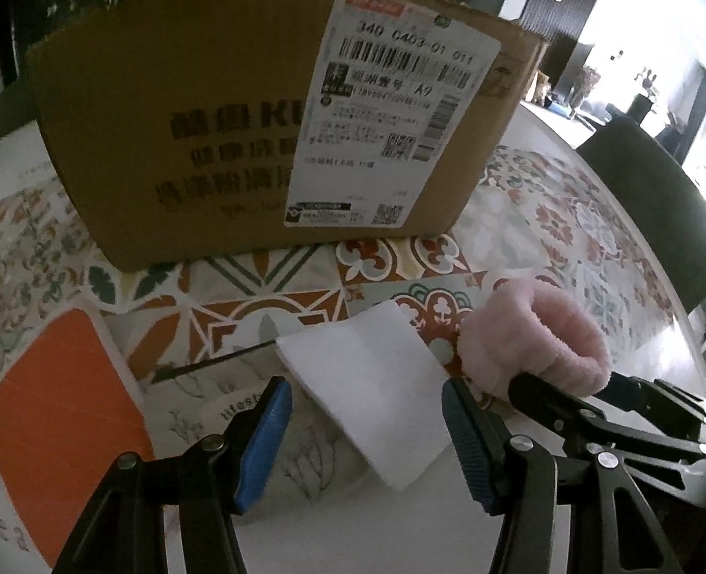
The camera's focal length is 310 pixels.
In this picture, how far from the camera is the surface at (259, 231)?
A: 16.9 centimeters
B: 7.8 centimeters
A
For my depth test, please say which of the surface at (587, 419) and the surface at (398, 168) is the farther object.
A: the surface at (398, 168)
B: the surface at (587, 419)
A
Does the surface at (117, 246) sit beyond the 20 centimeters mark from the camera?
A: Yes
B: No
B
